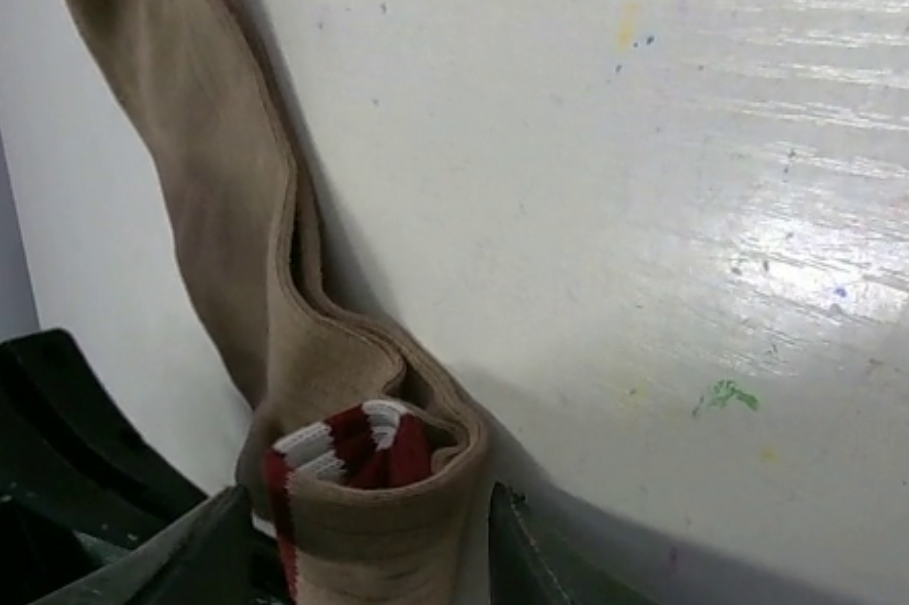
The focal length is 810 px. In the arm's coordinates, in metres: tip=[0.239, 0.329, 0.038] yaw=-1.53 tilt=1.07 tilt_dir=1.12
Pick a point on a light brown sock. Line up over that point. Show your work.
Light brown sock: at (171, 44)
Going straight down, the gripper lands at: (367, 510)
Offset right in the image ~ -0.120 m
Offset up in the image ~ 0.077 m
Image right, in the arm's axes = (cos(yaw), sin(yaw)) = (cos(-1.53), sin(-1.53)) = (0.041, -0.999)
Image up, in the arm's axes = (-sin(yaw), cos(yaw)) = (0.999, 0.041)
Move = offset right * image right + offset up * image up = -0.120 * (0.041, -0.999) + 0.077 * (0.999, 0.041) = (0.072, 0.123) m
New position = tip + move = (0.239, 0.329) + (0.072, 0.123) = (0.311, 0.452) m
Distance to move = sqrt(0.072**2 + 0.123**2) = 0.143 m
Lined up already (within 0.02 m)? 0.143 >= 0.02, so no
